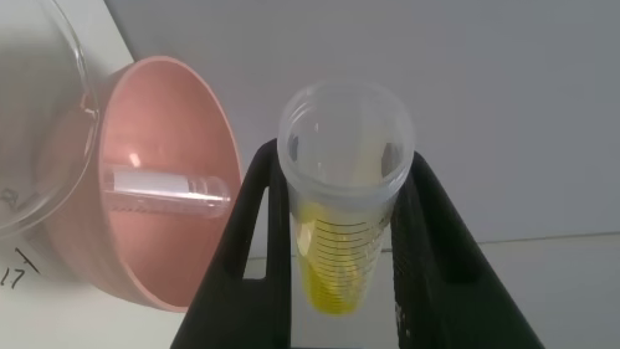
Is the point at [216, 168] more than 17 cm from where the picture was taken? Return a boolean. True
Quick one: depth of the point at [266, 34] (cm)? 29.3 cm.
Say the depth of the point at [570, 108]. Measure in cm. 29.8 cm.
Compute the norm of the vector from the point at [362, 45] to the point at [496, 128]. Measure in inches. 4.9 in.
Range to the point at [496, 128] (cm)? 31.5 cm.
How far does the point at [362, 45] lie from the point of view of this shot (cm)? 28.8 cm.
